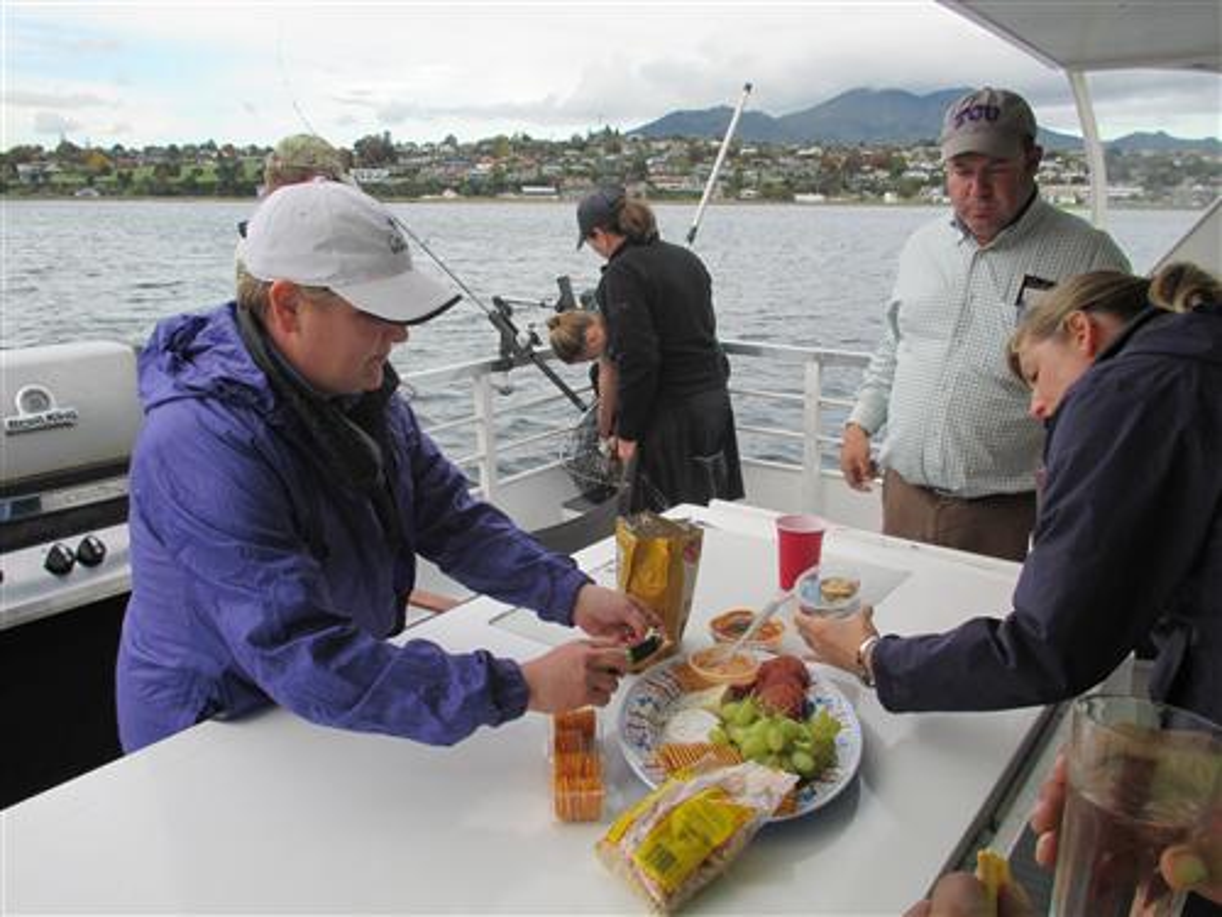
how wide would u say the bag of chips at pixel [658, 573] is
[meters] 0.111m
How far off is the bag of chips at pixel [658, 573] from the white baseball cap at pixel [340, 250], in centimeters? My estimate is 60.1cm.
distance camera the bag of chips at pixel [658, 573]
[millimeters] About 1721mm from the camera.
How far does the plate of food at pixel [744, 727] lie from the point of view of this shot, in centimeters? 153.6cm, roughly.
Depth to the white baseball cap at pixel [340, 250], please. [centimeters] Looks like 152.4cm.
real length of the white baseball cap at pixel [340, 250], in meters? I'd guess 0.267m.
